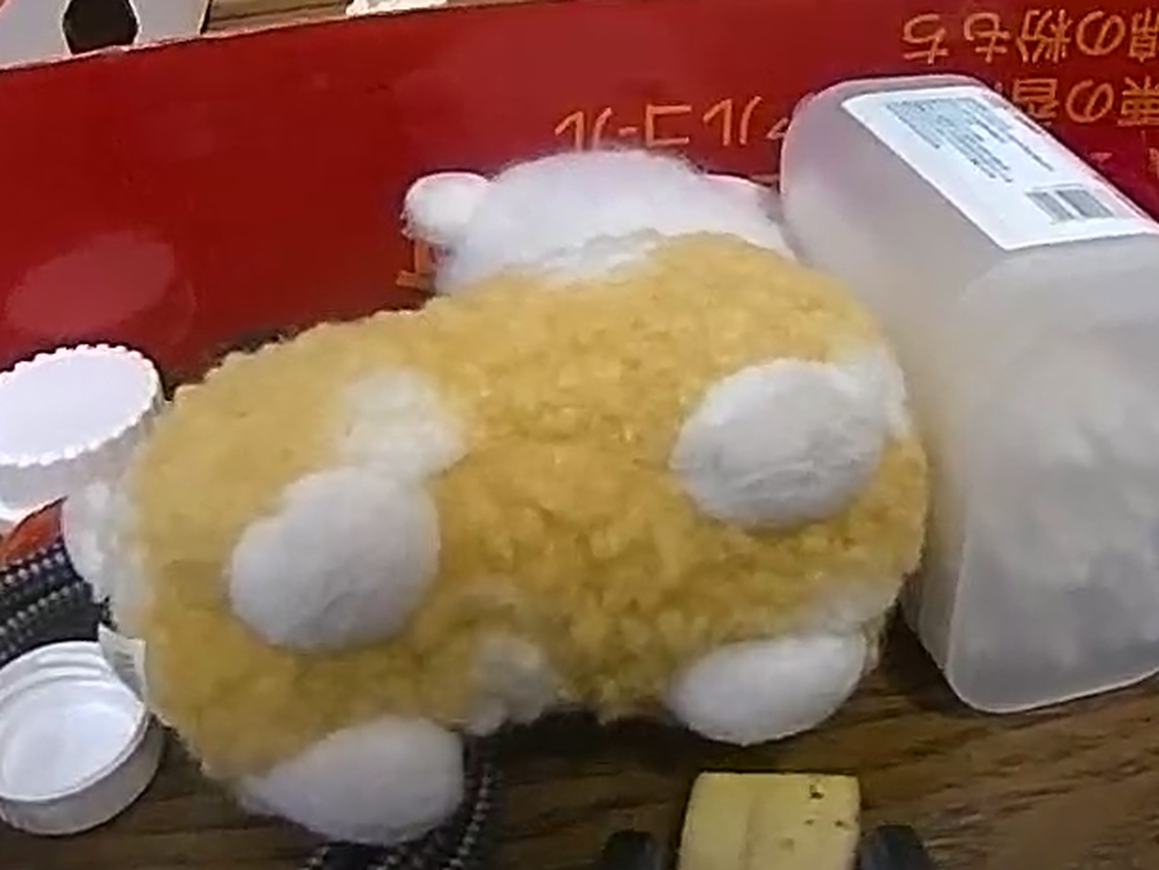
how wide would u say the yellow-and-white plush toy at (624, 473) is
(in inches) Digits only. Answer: 3.8
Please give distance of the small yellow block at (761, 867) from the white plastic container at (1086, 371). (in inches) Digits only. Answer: 2.9
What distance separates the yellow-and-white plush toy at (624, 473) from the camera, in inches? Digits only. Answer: 6.1
